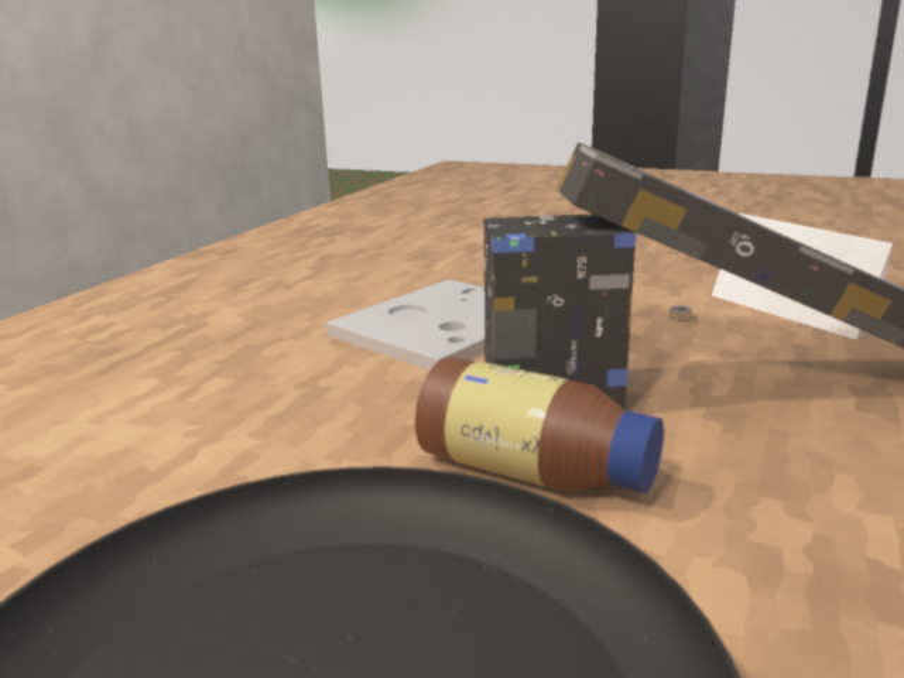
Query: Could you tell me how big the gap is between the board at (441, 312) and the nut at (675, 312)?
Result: about 72 mm
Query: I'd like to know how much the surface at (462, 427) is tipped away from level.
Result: about 78 deg
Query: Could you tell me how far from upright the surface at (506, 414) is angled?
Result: about 36 deg
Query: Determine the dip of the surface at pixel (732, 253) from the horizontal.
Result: about 90 deg
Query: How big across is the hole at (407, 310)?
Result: about 25 mm
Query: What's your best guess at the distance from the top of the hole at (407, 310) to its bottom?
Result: about 3 mm
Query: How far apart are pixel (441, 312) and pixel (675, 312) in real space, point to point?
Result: about 152 mm
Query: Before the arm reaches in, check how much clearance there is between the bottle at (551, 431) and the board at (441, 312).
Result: about 69 mm
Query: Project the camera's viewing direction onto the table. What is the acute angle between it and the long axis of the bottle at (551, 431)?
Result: about 59 deg
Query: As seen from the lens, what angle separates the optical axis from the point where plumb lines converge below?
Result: about 69 deg
